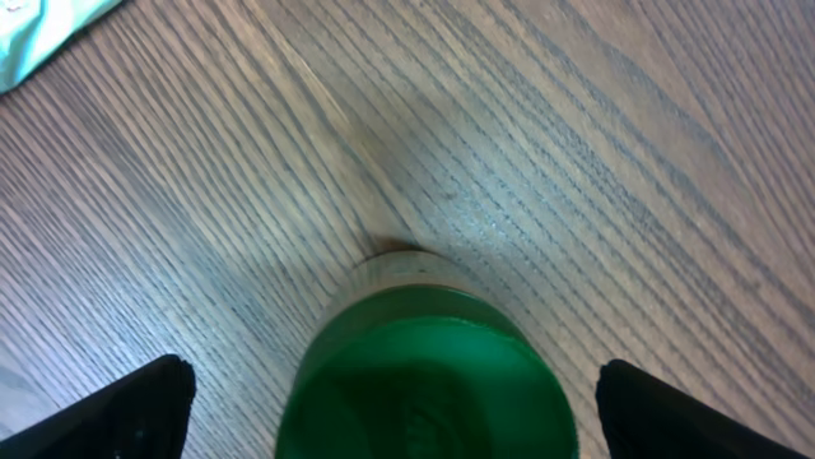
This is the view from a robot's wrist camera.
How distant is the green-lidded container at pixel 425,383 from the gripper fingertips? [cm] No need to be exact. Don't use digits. two centimetres
